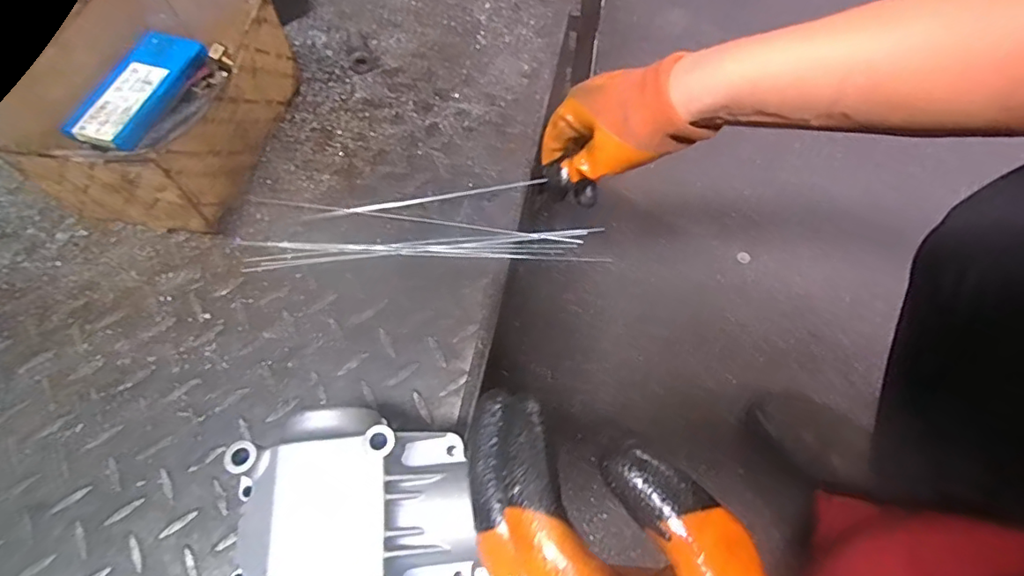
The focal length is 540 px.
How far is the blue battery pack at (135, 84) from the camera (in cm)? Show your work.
Edge pixels: (186, 37), (93, 145)
Real size ~ 12.9 cm
Size in pixels = sqrt((186 - 93)**2 + (145 - 37)**2) = 143 px
Distance = focal length * real size / size in pixels = 540 * 12.9 / 143 = 48.7 cm
